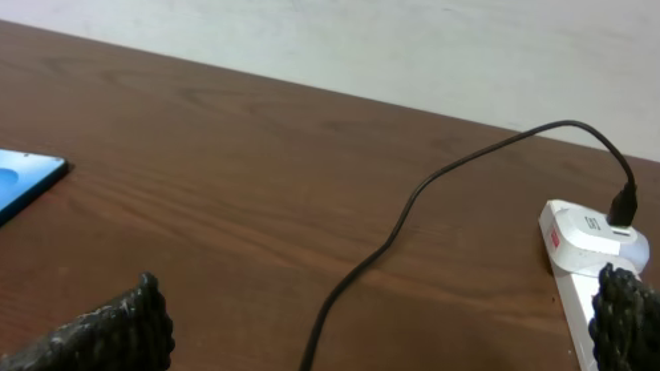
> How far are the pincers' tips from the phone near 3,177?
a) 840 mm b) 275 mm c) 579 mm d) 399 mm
d)
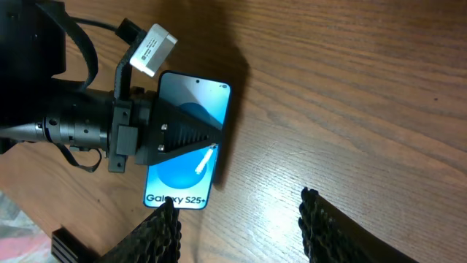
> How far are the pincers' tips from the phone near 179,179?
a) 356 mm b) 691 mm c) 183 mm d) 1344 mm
c)
